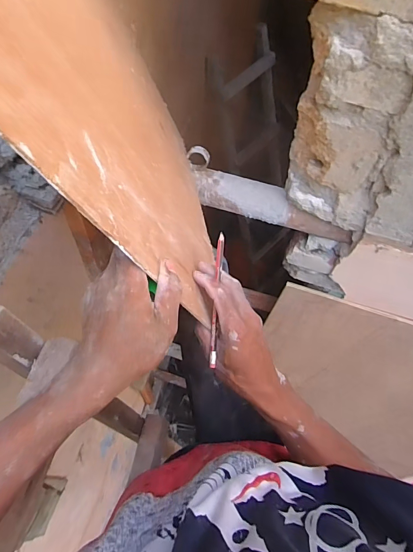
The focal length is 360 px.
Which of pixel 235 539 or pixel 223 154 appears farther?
pixel 223 154

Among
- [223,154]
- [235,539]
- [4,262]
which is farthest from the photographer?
[223,154]

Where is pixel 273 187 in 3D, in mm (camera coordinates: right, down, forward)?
(135, -177, 732)

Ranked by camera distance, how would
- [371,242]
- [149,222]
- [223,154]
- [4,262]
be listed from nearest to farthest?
1. [149,222]
2. [4,262]
3. [371,242]
4. [223,154]

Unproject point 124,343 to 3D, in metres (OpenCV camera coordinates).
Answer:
(-0.070, 0.057, 0.309)

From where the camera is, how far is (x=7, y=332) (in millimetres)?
396

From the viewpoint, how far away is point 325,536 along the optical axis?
240mm

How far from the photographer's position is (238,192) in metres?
0.739

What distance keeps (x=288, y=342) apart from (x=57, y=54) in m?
0.984

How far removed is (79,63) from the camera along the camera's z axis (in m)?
0.331

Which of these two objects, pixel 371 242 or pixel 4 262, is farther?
pixel 371 242

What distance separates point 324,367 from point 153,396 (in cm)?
140.9

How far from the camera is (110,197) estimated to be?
294 mm

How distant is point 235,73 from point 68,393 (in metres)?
1.819

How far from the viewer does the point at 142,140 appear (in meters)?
0.452

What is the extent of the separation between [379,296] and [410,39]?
21.18 inches

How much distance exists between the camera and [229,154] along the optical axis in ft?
6.461

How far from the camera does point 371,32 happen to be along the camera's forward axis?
1.459ft

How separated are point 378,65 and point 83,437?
4.466 ft

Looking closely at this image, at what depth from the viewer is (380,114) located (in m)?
0.519

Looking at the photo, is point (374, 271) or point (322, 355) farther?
point (322, 355)

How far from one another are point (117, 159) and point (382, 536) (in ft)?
1.179

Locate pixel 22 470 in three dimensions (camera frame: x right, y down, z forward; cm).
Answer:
(-14.9, 15.8, 29.7)
